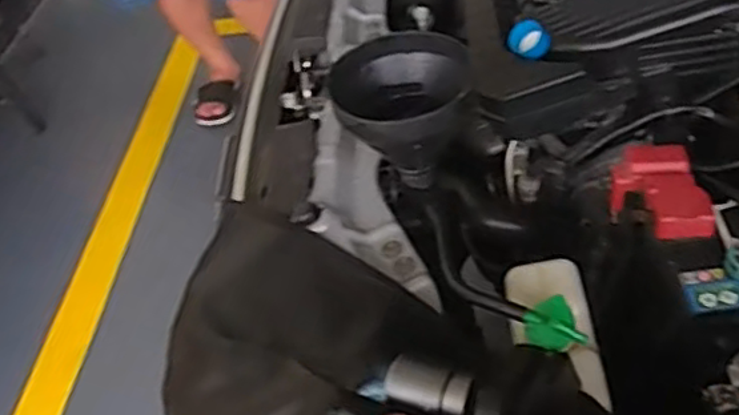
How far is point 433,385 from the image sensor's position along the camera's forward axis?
570 millimetres

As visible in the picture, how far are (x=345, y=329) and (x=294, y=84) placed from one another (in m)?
0.367

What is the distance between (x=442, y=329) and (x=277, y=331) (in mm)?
164

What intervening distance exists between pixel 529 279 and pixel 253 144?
389 millimetres

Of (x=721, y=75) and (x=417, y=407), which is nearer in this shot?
(x=417, y=407)

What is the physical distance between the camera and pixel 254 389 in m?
0.665

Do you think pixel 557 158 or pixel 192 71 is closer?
pixel 557 158

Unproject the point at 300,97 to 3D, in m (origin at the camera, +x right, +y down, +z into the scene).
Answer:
(-0.075, -0.128, 0.905)

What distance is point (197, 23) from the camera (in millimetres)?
2670

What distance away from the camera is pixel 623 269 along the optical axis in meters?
0.762

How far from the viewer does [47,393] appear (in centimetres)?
199.5

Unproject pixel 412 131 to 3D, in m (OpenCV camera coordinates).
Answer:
(0.038, -0.066, 0.654)

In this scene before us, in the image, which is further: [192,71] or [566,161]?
[192,71]

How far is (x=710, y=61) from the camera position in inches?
31.04

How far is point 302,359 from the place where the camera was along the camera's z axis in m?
0.653

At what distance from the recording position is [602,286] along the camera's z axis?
776 millimetres

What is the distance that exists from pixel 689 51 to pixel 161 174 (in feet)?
6.367

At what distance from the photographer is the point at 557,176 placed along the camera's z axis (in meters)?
0.849

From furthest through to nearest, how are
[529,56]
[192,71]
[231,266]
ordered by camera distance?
[192,71]
[529,56]
[231,266]

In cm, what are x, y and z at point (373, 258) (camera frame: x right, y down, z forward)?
(0.8, 4.7, 73.8)

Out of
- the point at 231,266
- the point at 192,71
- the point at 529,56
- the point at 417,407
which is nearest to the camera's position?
the point at 417,407

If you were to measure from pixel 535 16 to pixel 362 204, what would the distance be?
0.328 metres

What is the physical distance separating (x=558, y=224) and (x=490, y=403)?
357 millimetres
